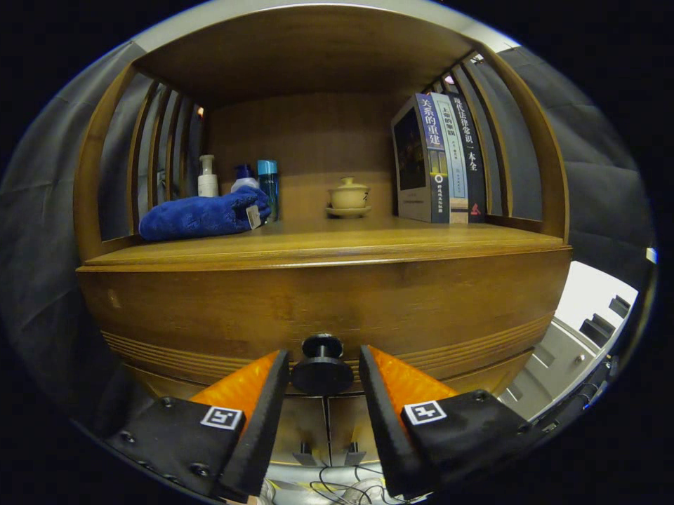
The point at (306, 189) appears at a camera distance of 56.3 cm.
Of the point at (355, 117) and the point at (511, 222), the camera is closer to the point at (511, 222).
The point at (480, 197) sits 33.5 cm from the camera.
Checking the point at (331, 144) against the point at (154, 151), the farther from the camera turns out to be the point at (331, 144).
